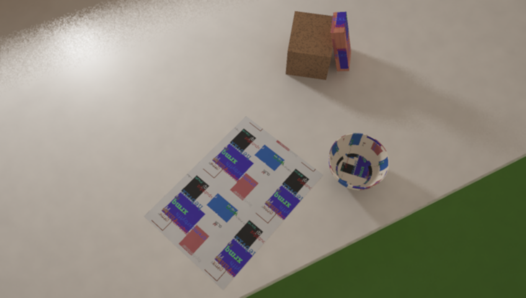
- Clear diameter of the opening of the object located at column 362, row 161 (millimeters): 112
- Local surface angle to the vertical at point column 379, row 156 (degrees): 19
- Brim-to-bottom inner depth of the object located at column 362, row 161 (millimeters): 57
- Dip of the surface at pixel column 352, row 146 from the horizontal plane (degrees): 62
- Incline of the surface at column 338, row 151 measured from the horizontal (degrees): 63
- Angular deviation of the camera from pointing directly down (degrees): 26
